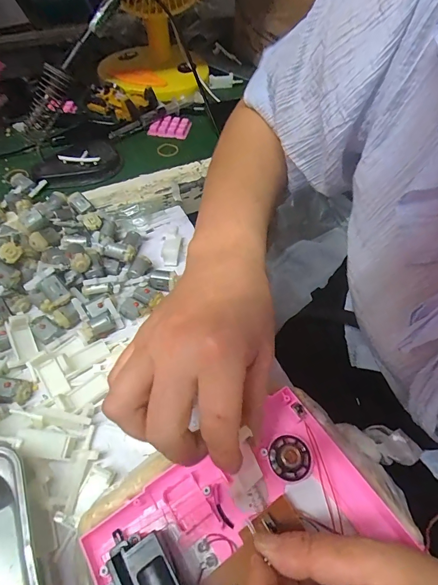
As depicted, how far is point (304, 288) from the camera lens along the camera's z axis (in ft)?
2.669

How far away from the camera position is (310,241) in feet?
2.608

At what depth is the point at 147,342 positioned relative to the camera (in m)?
0.191

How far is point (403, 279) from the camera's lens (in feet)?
0.761

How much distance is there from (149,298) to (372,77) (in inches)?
9.61

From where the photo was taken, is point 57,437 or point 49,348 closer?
point 57,437

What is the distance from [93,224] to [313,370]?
0.937 ft

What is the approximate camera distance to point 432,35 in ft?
0.589

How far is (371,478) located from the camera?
9.03 inches

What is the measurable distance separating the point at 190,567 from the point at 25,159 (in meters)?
0.504

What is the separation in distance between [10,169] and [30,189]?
68 mm

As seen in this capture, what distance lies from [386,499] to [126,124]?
1.780 ft

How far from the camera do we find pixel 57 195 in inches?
15.28

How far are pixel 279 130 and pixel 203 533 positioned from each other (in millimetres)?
303

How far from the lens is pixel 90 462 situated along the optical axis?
254mm

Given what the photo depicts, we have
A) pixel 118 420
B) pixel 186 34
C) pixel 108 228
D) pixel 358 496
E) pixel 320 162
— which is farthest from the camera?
pixel 186 34

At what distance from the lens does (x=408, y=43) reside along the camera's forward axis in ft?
0.610

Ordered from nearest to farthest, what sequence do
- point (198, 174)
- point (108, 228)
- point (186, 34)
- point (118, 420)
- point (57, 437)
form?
1. point (118, 420)
2. point (57, 437)
3. point (108, 228)
4. point (198, 174)
5. point (186, 34)

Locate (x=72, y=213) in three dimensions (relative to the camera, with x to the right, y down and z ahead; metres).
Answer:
(-0.162, -0.087, 0.380)

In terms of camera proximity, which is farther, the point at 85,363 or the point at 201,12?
the point at 201,12

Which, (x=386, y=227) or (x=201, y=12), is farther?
(x=201, y=12)

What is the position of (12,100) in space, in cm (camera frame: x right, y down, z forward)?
(-32.7, -30.4, 54.3)

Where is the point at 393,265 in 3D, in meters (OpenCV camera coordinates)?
(0.120, -0.018, 0.236)
